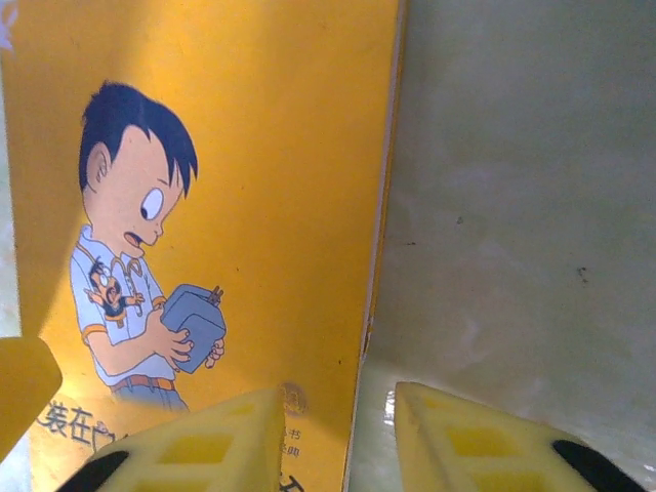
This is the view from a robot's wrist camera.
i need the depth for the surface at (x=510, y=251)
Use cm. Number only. 9.2
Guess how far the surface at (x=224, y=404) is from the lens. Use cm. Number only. 8.1
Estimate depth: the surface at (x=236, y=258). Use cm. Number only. 10.9
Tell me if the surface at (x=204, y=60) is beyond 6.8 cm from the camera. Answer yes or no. Yes.
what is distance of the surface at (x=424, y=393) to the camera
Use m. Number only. 0.083
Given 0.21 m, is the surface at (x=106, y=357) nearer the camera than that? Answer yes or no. Yes.
